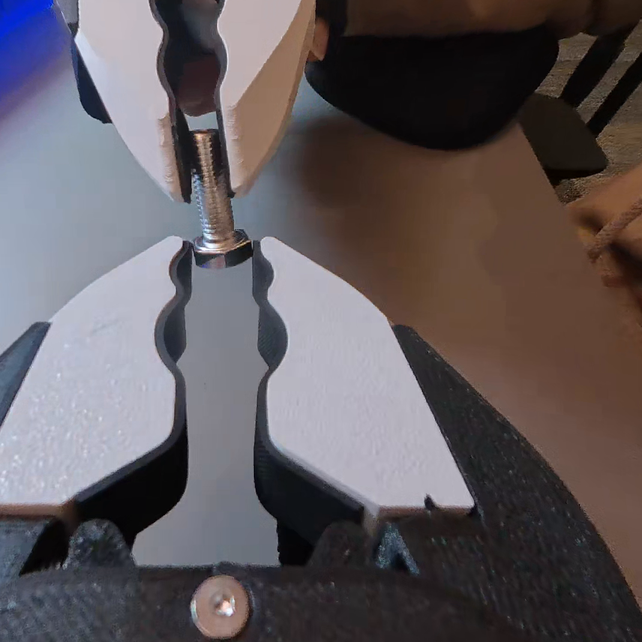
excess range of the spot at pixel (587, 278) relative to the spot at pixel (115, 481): 0.196 metres
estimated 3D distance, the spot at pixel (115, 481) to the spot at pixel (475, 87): 0.304 metres
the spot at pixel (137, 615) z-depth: 0.049 metres
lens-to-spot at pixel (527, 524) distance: 0.071 metres
